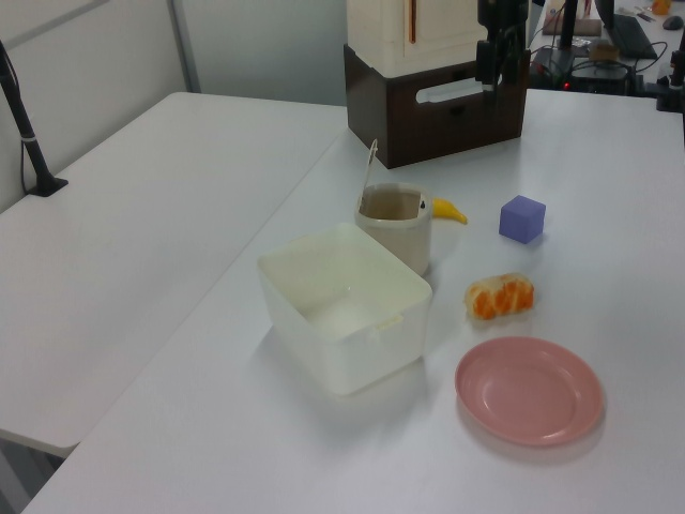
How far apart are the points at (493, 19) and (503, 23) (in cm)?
1.5
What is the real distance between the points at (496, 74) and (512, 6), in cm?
9.8
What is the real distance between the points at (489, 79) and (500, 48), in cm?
5.2
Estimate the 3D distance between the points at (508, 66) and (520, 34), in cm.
5.3
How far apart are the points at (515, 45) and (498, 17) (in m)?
0.080
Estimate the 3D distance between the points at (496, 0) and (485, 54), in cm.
8.0
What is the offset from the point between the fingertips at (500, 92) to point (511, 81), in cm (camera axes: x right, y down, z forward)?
2.4, -2.5, 2.6
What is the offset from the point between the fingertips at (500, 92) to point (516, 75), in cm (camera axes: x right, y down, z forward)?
3.0, -3.2, 1.5
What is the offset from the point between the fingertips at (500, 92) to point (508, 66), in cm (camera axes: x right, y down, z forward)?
1.8, -4.6, 1.4
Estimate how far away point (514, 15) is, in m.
0.962
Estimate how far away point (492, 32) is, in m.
0.980
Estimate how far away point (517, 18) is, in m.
0.966
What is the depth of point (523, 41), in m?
1.068
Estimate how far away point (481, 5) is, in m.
0.976
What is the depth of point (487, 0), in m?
0.959
